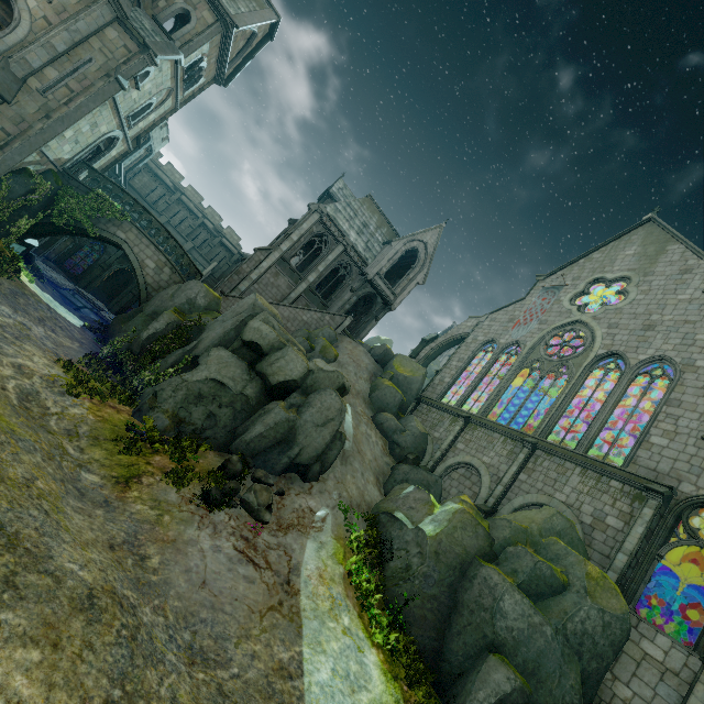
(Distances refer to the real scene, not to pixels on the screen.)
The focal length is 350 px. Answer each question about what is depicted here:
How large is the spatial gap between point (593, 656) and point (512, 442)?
1053 cm

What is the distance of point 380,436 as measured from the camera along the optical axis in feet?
72.2

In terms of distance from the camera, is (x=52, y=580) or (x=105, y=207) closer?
(x=52, y=580)

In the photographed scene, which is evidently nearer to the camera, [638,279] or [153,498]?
[153,498]

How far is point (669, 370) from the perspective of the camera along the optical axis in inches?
1140

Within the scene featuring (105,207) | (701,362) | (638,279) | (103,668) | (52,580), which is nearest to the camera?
(103,668)

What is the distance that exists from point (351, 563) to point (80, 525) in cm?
829

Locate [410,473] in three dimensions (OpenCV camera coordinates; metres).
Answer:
(3.16, 6.52, 18.89)

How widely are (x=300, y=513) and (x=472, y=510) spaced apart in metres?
7.56

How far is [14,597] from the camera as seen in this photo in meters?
4.81

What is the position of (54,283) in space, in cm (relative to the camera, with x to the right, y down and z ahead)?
(-2366, -547, 2798)

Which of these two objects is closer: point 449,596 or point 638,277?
point 449,596

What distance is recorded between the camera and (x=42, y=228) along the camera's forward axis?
21297 mm

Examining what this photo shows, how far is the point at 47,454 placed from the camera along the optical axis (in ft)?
29.3

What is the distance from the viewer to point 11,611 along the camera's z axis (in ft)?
15.2

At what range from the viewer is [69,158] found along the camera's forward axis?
20094 mm

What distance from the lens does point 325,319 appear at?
94.7ft

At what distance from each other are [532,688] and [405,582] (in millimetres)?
4416

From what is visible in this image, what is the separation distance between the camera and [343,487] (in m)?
15.5

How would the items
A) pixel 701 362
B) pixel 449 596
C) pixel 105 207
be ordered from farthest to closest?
1. pixel 105 207
2. pixel 701 362
3. pixel 449 596

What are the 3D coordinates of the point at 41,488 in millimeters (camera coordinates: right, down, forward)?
(-6525, 2875, 7391)

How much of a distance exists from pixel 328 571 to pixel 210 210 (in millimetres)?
43076

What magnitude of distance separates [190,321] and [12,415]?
11385 mm
